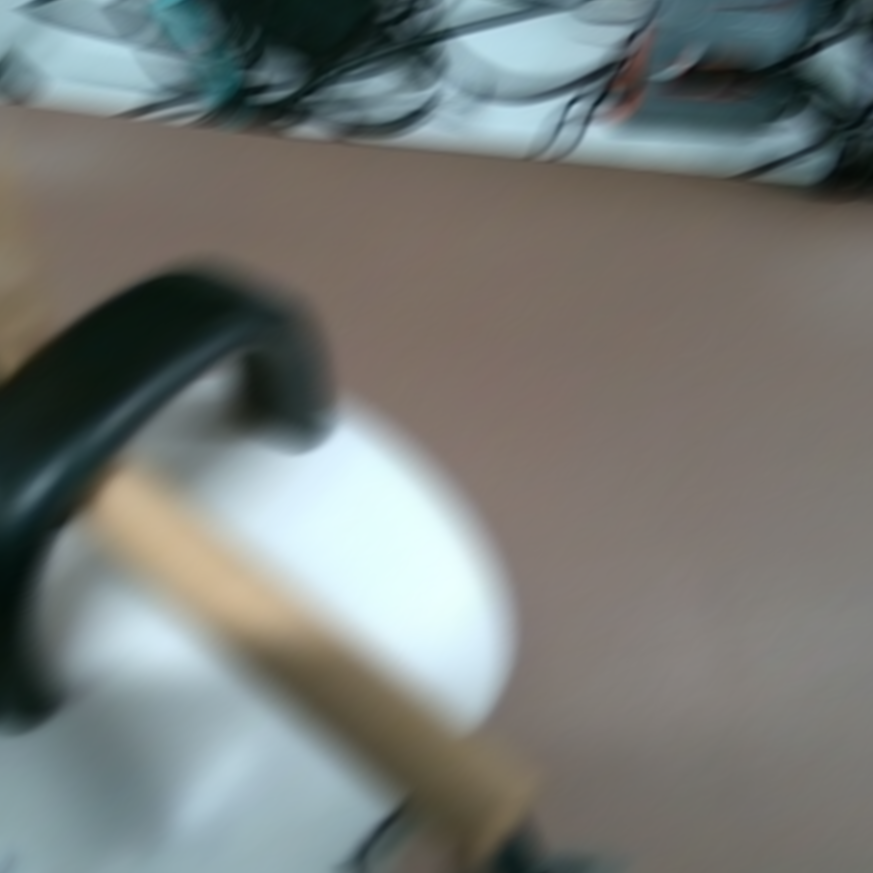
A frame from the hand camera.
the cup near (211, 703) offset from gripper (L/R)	5 mm left
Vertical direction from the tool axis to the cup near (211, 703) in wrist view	Up
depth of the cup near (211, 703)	111 mm
